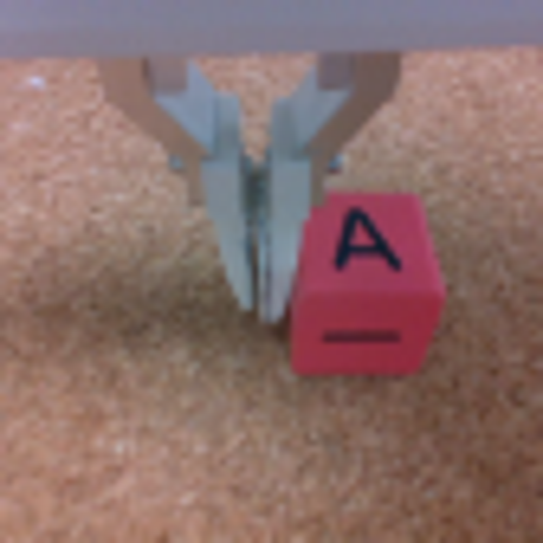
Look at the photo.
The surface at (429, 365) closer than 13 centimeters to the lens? no
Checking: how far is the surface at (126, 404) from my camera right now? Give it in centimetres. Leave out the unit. 17.7
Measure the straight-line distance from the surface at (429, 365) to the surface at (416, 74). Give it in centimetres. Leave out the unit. 14.4
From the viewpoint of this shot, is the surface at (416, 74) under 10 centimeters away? no
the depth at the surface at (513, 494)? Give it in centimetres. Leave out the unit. 16.2
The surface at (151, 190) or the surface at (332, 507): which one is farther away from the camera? surface at (151, 190)
